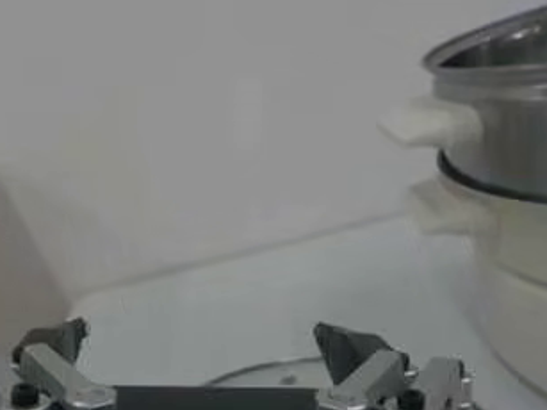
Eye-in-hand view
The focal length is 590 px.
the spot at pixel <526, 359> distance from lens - 16.4 in
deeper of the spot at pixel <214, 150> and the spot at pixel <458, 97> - the spot at pixel <214, 150>
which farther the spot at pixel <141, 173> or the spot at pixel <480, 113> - the spot at pixel <141, 173>
